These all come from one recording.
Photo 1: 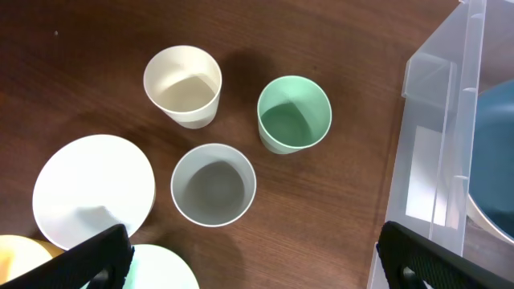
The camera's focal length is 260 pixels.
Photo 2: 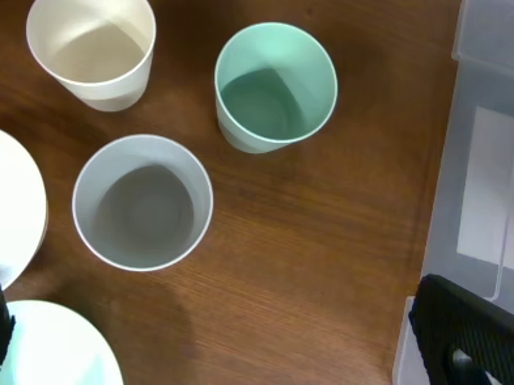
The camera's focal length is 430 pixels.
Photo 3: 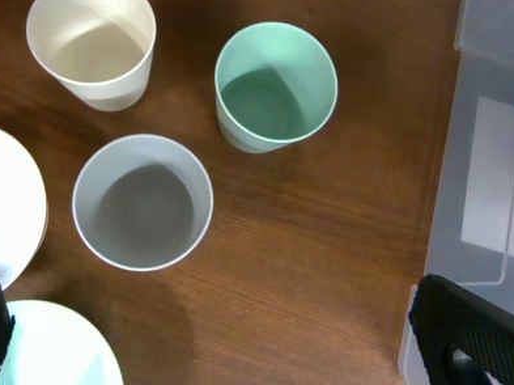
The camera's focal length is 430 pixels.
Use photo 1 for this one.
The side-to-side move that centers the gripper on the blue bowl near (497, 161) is 329 millimetres to the right.
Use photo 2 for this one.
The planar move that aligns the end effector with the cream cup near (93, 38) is 92 millimetres to the left and 8 millimetres up.
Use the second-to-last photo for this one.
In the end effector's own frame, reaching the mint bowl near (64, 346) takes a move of 105 millimetres to the left, 180 millimetres down and 134 millimetres forward.
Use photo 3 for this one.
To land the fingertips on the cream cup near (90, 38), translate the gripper 94 millimetres to the left, 8 millimetres up and 251 millimetres forward.
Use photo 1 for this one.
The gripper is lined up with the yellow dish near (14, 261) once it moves 260 millimetres to the left and 162 millimetres down.
